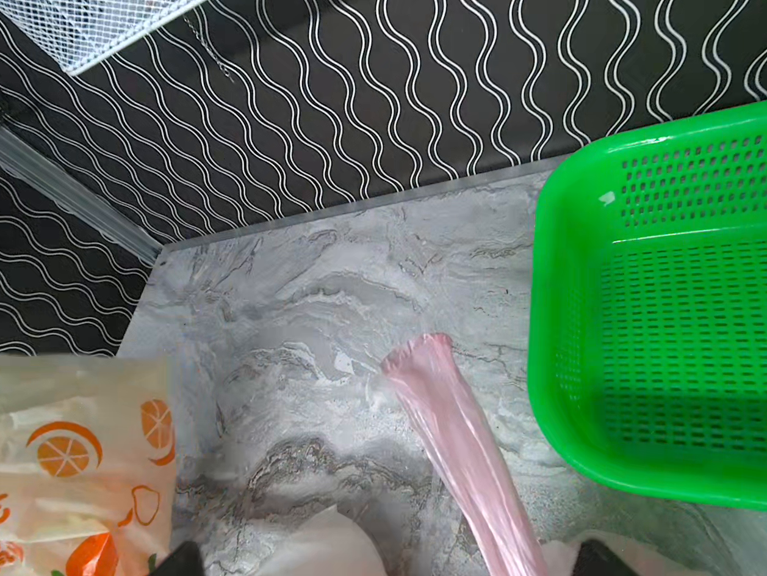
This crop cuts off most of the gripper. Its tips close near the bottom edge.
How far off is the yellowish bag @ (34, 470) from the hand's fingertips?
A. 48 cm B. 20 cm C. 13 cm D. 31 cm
D
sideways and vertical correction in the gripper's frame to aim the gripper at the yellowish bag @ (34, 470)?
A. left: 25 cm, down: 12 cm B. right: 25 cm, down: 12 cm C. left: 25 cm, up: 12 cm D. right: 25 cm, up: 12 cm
A
